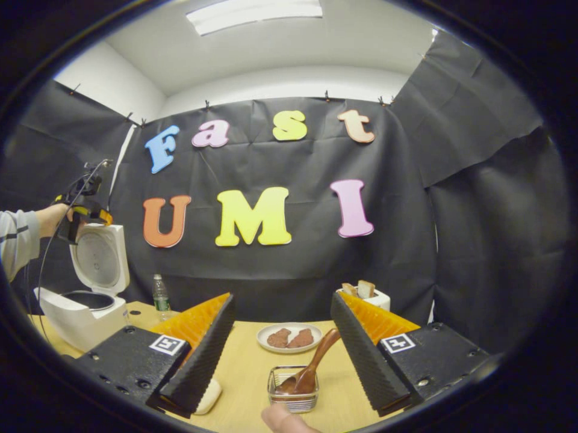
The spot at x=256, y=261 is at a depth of 33.4 inches.
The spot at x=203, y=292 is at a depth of 31.1 inches.
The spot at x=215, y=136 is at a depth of 39.7 inches.
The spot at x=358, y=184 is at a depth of 36.4 inches.
